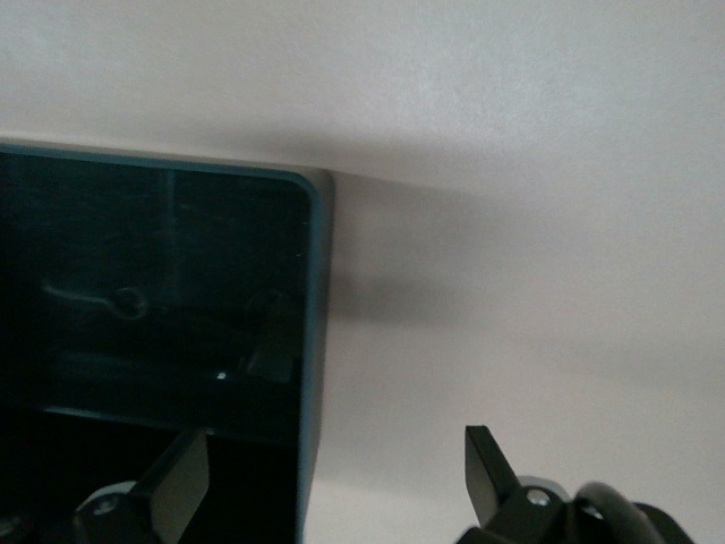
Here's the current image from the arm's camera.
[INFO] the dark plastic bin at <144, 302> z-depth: 13.2 inches.
